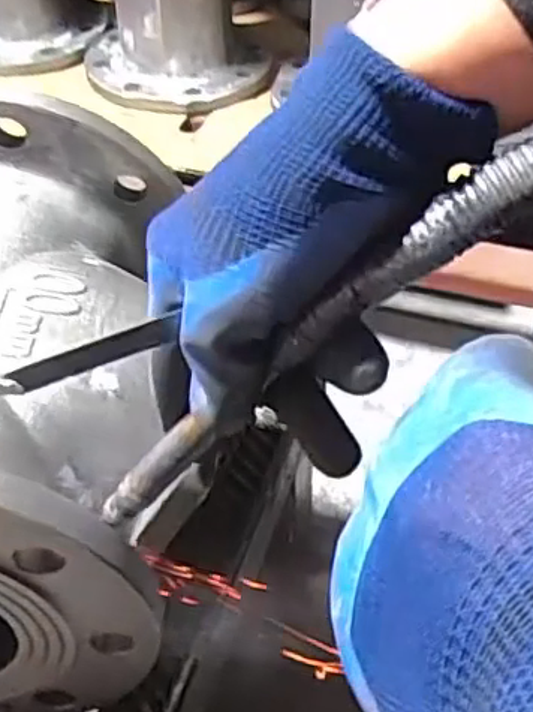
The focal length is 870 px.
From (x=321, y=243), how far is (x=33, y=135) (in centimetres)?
24.6

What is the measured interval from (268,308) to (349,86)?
0.072 m

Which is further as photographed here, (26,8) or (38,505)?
(26,8)

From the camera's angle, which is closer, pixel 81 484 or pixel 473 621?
pixel 473 621

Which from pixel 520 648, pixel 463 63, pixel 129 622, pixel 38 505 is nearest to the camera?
pixel 520 648

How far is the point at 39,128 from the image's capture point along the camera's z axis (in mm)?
452

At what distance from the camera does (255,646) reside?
1.389ft

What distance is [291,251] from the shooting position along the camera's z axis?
265 mm

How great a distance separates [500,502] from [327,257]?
123 millimetres

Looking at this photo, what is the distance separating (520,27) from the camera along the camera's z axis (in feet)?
0.802

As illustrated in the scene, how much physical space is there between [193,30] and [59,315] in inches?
24.43

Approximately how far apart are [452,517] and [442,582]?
0.044ft

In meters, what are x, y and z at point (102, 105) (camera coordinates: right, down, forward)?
(-0.181, -0.277, 0.962)

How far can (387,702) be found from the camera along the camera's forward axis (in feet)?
0.637

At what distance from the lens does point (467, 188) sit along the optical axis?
26.4cm

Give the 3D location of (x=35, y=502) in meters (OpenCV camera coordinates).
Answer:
(-0.080, 0.051, 0.308)

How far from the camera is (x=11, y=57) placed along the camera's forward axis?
997 millimetres

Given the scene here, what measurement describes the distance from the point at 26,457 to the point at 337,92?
0.700 feet

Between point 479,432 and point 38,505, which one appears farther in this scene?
point 38,505

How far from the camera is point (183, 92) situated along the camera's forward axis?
37.27 inches

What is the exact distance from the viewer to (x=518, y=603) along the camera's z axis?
0.164m

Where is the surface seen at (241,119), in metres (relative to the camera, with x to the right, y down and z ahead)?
(-0.027, -0.260, 0.947)

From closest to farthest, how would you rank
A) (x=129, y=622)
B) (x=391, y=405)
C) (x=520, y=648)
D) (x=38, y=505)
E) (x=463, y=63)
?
1. (x=520, y=648)
2. (x=463, y=63)
3. (x=38, y=505)
4. (x=129, y=622)
5. (x=391, y=405)
